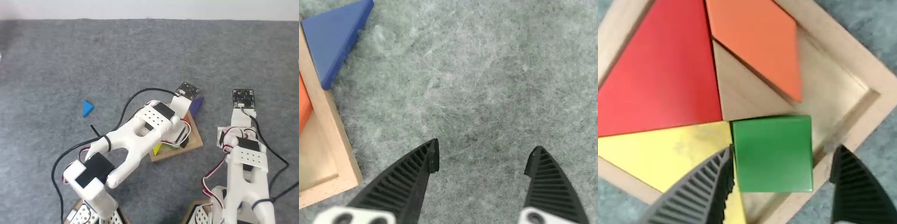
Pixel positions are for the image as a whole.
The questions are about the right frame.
Query: hey which is further back, the orange parallelogram at <752, 36> or the yellow triangle at <664, 153>
Result: the yellow triangle
Query: How much is the width of the green square at <773, 153>?
Result: approximately 3.3 centimetres
